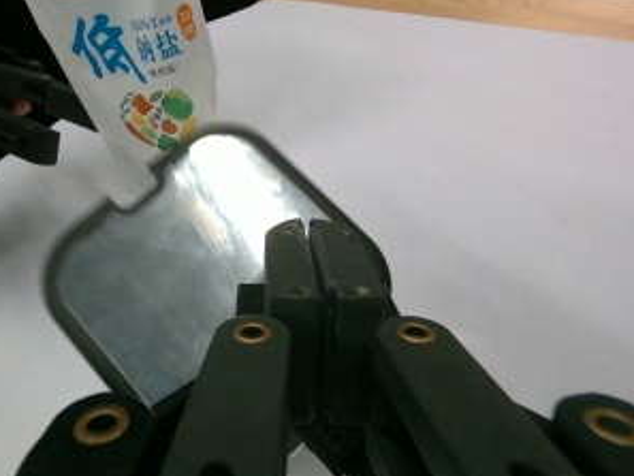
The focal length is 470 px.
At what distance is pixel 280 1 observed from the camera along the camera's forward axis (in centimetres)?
50.8

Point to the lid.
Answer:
(169, 267)

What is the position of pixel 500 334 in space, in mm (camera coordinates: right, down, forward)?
(76, 40, 204)

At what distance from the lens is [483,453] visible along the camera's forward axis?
2.01 inches

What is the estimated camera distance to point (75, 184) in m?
0.382

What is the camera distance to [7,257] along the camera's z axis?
1.124ft

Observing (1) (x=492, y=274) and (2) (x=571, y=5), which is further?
(2) (x=571, y=5)

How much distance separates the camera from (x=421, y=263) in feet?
0.777

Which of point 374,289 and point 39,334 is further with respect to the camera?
point 39,334

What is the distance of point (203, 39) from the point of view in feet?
0.838

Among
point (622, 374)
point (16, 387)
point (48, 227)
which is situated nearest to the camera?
point (622, 374)

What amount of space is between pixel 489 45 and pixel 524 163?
125 millimetres

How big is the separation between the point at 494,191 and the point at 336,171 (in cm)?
9.4

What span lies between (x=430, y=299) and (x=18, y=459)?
8.81 inches

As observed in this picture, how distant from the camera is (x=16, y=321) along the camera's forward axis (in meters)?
0.292

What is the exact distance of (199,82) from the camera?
265 mm

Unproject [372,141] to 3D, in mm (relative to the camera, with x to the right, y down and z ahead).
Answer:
(35, -63, 307)

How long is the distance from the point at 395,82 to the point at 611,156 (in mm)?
150
